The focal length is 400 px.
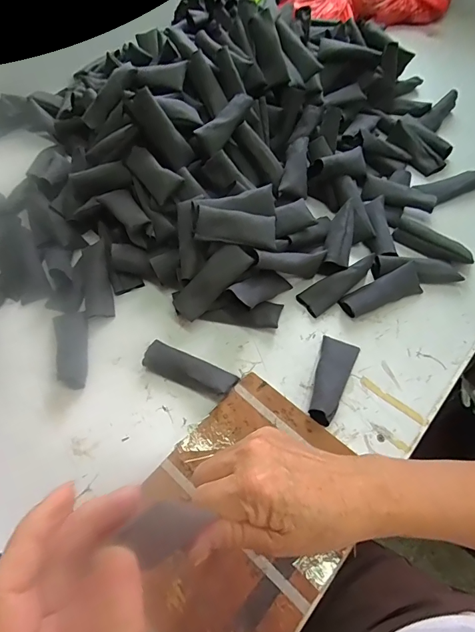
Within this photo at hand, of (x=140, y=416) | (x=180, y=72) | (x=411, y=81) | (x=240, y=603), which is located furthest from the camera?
(x=411, y=81)

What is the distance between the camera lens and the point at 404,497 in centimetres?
23.4

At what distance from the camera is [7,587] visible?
0.14 meters

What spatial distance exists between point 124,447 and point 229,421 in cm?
11.4

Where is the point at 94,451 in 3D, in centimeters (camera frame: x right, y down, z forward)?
(-15.1, 14.3, 41.3)

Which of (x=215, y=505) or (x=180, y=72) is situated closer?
(x=215, y=505)

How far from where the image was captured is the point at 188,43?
584mm

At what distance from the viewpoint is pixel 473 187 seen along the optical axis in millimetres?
632

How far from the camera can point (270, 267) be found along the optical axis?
481mm

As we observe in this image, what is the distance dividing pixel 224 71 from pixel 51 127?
1.041 ft

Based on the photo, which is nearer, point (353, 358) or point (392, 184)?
point (353, 358)

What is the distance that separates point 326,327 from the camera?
0.49 m

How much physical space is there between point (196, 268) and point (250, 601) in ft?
1.11

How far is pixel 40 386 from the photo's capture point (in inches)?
17.75

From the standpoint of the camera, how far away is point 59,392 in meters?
0.45

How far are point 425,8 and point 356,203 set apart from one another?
70.5cm

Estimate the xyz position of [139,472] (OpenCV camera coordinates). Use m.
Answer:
(-0.098, 0.156, 0.393)

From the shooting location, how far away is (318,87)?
66.5 centimetres

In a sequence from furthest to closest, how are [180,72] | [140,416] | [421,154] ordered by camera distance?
[421,154] → [180,72] → [140,416]

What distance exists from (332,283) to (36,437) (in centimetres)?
38.7

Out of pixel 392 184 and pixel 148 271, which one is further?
pixel 392 184

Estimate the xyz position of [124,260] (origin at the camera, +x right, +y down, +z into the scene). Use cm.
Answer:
(-14.4, -7.1, 50.0)

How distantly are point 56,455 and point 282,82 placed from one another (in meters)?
0.62
